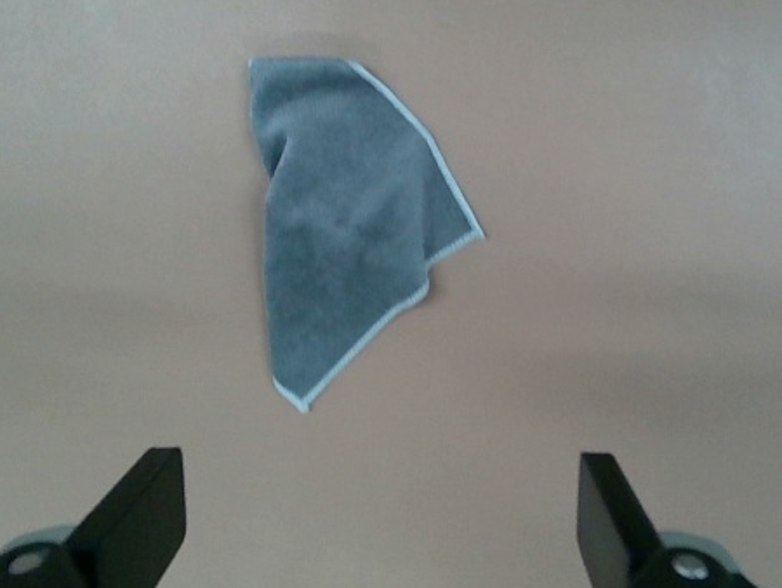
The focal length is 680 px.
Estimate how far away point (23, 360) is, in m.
0.562
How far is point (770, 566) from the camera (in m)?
0.585
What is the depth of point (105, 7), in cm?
51.9
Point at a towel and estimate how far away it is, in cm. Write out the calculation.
Location: (367, 209)
Opposite edges: (265, 236), (477, 219)
Apparent size = √((477 − 265)² + (236 − 219)²) = 213 px
True size ≈ 17.0 cm
Depth = focal length × true size ÷ apparent size = 680 × 17.0 ÷ 213 = 54.3 cm
